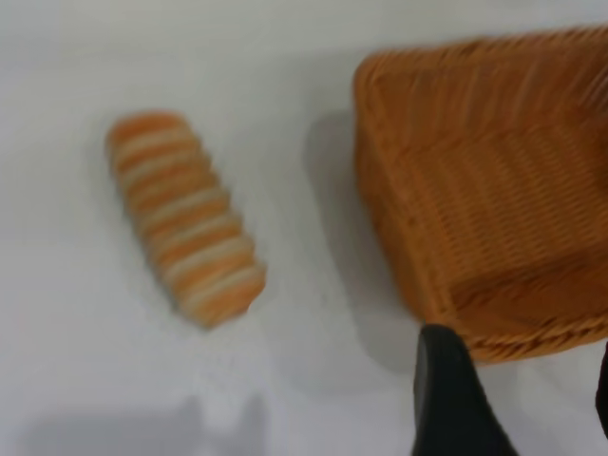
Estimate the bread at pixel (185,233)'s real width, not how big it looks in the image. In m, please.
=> 0.06 metres.
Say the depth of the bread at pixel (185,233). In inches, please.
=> 14 inches.
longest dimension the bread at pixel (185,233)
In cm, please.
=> 14 centimetres.
